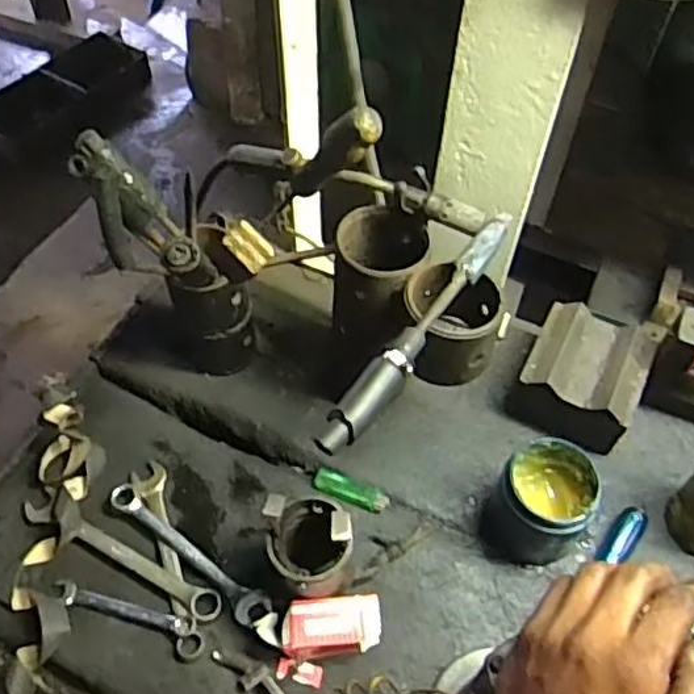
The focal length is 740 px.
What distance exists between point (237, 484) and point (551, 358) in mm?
362

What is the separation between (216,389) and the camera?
34.17 inches

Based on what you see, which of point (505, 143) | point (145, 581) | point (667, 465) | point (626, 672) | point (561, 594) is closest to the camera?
point (626, 672)

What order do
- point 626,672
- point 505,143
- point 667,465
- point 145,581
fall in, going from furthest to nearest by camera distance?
point 505,143 > point 667,465 > point 145,581 > point 626,672

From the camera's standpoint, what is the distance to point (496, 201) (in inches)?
38.34

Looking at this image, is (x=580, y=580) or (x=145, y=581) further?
(x=145, y=581)

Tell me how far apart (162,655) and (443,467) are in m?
0.33

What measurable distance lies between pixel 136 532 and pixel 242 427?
0.16 m

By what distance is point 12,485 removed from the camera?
0.79m

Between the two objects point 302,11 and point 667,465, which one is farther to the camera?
point 667,465

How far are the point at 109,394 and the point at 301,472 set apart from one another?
0.24 meters

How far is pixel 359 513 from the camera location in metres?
0.78

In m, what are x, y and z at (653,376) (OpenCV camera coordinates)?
(0.348, 0.033, 0.833)

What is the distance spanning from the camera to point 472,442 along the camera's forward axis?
83.3 cm

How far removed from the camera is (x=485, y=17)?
0.79 m

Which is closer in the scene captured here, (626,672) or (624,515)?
(626,672)

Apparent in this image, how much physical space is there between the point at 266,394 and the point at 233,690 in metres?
0.31

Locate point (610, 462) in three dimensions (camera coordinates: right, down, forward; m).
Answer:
(0.295, 0.128, 0.826)

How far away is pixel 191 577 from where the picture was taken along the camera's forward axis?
73.6 cm

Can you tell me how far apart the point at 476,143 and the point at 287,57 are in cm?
31.2

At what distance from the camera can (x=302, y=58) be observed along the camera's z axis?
0.71m

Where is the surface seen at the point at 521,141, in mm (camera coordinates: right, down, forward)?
(212, -251, 893)

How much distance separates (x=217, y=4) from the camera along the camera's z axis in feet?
8.05
